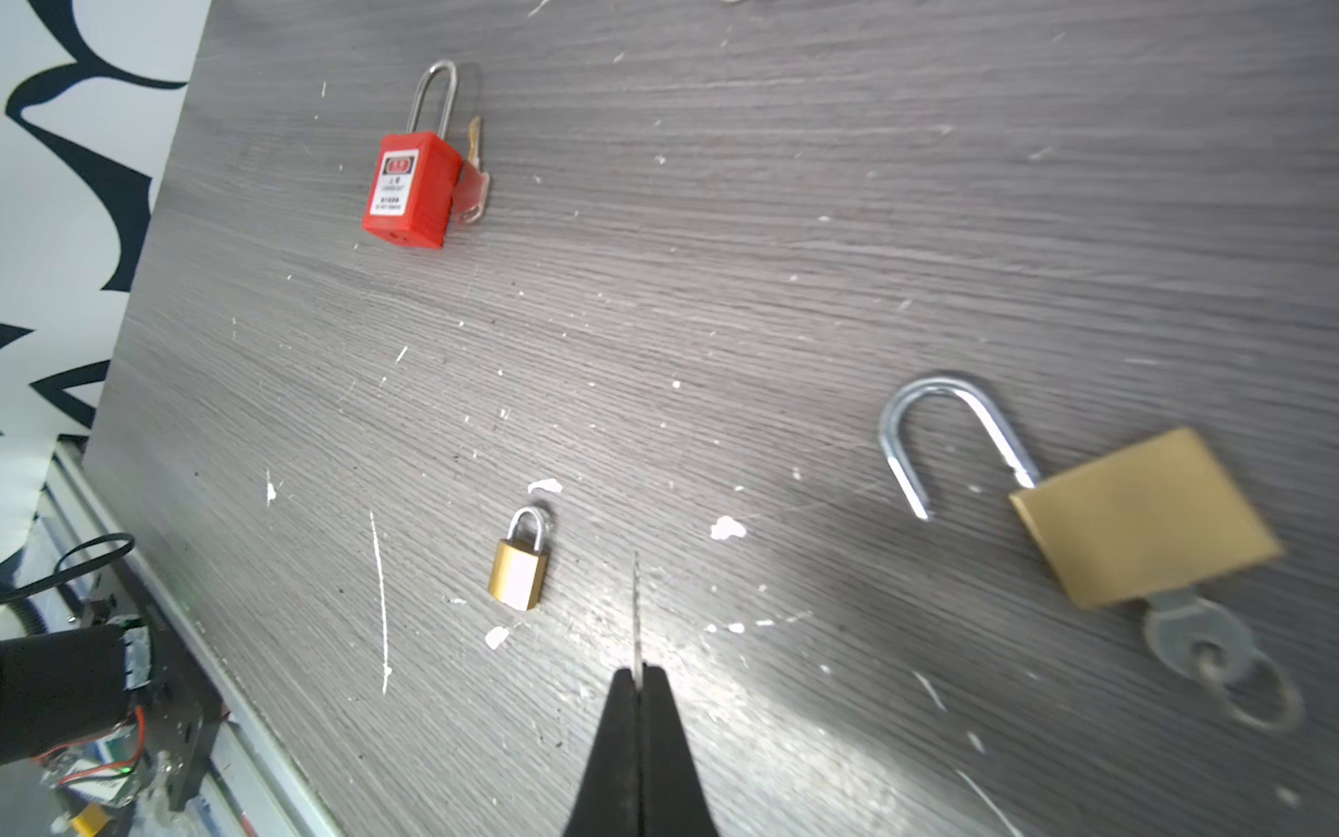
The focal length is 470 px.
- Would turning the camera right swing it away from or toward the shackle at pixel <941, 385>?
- Toward.
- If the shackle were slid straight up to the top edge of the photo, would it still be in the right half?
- Yes.
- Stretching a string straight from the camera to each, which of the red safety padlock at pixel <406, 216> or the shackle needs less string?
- The shackle.
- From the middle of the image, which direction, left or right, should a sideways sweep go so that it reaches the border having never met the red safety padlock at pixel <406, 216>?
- Right.
